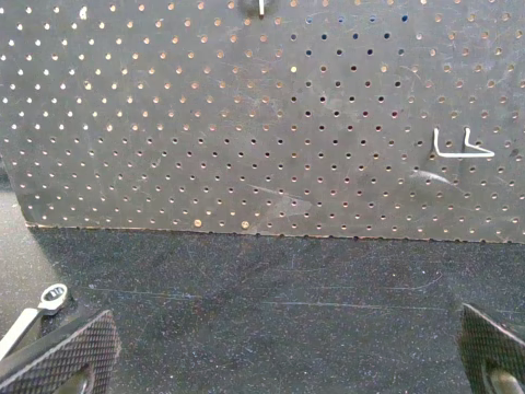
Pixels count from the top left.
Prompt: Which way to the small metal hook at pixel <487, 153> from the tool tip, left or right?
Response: right

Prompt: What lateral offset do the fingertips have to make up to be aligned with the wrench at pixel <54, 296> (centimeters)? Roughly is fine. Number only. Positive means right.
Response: -21

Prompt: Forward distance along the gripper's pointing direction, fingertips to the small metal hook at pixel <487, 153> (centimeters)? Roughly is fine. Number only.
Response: 24

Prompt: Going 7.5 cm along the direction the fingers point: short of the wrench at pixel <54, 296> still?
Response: yes

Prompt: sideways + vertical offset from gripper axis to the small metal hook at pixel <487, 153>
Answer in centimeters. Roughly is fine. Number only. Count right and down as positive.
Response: (17, 3)

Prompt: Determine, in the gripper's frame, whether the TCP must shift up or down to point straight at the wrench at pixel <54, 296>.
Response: down

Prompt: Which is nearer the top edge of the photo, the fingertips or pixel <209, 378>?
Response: the fingertips

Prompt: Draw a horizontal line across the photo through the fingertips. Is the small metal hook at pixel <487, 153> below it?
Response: no

